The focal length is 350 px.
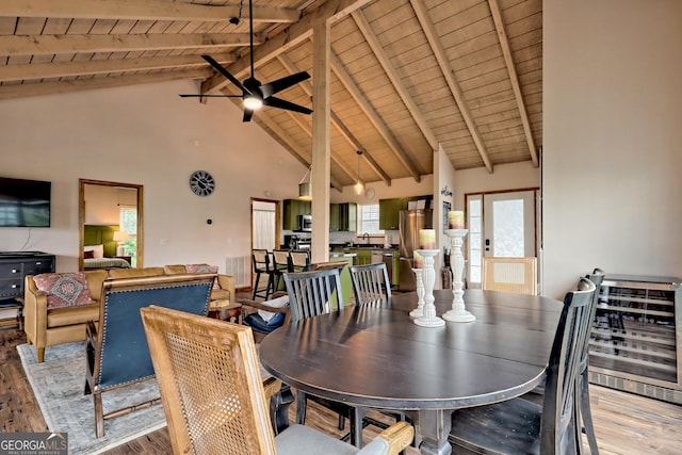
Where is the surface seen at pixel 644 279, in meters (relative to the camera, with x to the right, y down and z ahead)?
(2.33, 0.40, 2.70)

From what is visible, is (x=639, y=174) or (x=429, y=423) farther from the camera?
(x=639, y=174)

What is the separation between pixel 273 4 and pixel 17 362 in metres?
4.80

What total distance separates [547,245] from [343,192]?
6.33 metres

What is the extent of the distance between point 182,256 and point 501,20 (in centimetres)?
619

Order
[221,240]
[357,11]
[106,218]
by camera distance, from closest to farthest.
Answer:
[357,11] → [221,240] → [106,218]

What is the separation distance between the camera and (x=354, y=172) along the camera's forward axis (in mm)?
8539

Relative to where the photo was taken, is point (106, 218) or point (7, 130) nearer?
point (7, 130)

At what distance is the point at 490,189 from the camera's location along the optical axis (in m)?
7.04

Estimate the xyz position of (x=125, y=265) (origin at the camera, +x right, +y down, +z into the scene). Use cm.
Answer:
(-413, 73, 673)

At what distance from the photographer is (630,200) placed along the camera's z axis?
3.04 metres

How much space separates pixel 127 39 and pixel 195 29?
2.72ft

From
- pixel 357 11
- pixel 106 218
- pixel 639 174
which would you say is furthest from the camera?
pixel 106 218

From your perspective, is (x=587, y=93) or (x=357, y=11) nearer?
(x=587, y=93)

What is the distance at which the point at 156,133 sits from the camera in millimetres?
6270

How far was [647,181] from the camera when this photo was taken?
2.98 meters

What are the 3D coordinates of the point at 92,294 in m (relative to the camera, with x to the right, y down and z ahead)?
(-2.90, 0.78, 4.09)

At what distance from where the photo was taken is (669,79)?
9.57 ft

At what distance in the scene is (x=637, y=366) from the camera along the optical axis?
2.71 m

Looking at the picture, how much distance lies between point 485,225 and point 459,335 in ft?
20.0

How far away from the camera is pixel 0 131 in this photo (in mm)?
4801

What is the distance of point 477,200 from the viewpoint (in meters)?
7.25

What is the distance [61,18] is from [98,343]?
10.8ft
